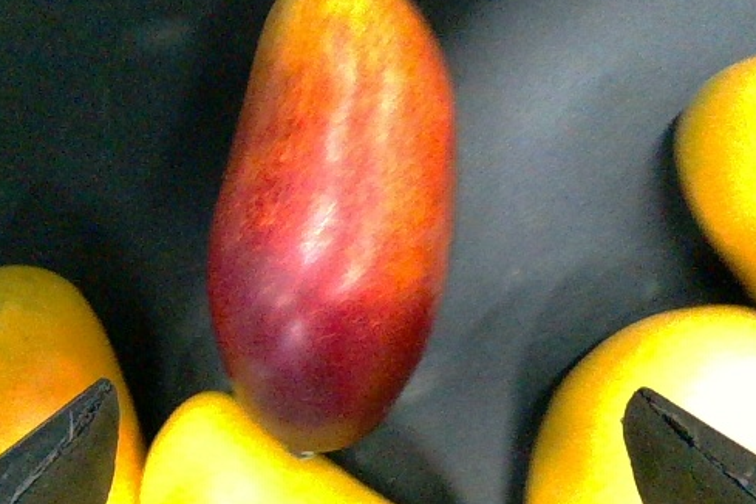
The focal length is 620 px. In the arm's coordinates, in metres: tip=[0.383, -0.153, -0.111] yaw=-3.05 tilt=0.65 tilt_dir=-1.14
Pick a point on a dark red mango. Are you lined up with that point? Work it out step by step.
Dark red mango: pixel (333, 198)
Spot straight below the gripper: (397, 383)
Offset right in the picture ≈ -0.012 m
Offset up in the picture ≈ 0.038 m
Picture right, in the arm's axes = (cos(yaw), sin(yaw)) = (cos(-3.05), sin(-3.05)) = (-0.996, -0.091)
Picture up, in the arm's axes = (-sin(yaw), cos(yaw)) = (0.091, -0.996)
Move = offset right * picture right + offset up * picture up = -0.012 * (-0.996, -0.091) + 0.038 * (0.091, -0.996) = (0.015, -0.037) m
New position = tip + move = (0.383, -0.153) + (0.015, -0.037) = (0.398, -0.190) m
Distance to move = sqrt(0.015^2 + (-0.037)^2) = 0.040 m
Lined up (within 0.02 m)? 0.040 >= 0.02, so no
